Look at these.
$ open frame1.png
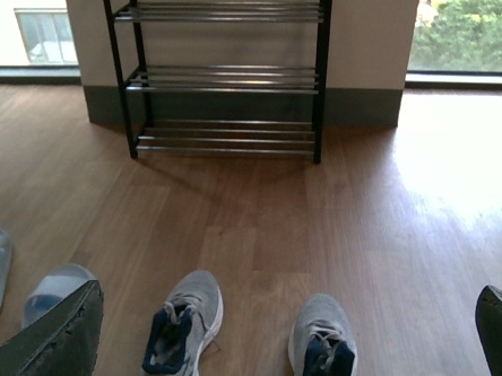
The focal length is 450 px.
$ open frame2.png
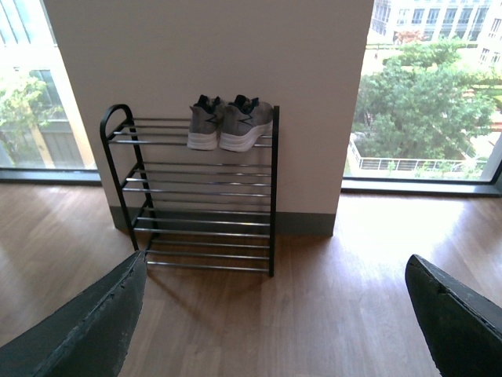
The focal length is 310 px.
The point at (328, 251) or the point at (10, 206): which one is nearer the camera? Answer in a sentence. Of the point at (328, 251) and the point at (10, 206), nearest the camera position is the point at (328, 251).
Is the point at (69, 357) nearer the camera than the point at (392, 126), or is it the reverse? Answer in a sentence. In this photo, of the point at (69, 357) and the point at (392, 126), the one closer to the camera is the point at (69, 357).
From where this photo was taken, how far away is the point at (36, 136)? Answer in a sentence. The point at (36, 136) appears at a camera distance of 1581 millimeters.
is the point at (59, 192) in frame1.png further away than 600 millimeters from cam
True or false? true
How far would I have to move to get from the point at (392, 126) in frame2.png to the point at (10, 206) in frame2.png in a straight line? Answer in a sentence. The point at (10, 206) in frame2.png lies at a distance from the point at (392, 126) in frame2.png of about 1781 millimeters.
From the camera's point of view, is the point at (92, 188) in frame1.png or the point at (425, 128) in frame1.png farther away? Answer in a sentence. Checking the point at (425, 128) in frame1.png against the point at (92, 188) in frame1.png, the farther from the camera turns out to be the point at (425, 128) in frame1.png.
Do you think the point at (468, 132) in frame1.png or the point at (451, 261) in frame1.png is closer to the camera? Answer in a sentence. Of the point at (468, 132) in frame1.png and the point at (451, 261) in frame1.png, the one in front from the camera's view is the point at (451, 261) in frame1.png.
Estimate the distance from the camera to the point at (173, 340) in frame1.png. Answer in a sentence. The depth at the point at (173, 340) in frame1.png is 591 millimeters.
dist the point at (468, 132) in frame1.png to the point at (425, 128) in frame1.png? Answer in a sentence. The direct distance between the point at (468, 132) in frame1.png and the point at (425, 128) in frame1.png works out to 125 millimeters.
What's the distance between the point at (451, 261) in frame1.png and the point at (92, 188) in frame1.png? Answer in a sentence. Measured point to point, the point at (451, 261) in frame1.png and the point at (92, 188) in frame1.png are 807 millimeters apart.
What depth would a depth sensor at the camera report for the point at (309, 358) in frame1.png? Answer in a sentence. Relative to the camera, the point at (309, 358) in frame1.png sits at a depth of 545 millimeters.
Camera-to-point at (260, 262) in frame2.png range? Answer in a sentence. Measured from the camera, the point at (260, 262) in frame2.png is 1122 millimeters away.
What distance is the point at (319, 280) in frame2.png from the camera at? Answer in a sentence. Relative to the camera, the point at (319, 280) in frame2.png sits at a depth of 1055 millimeters.
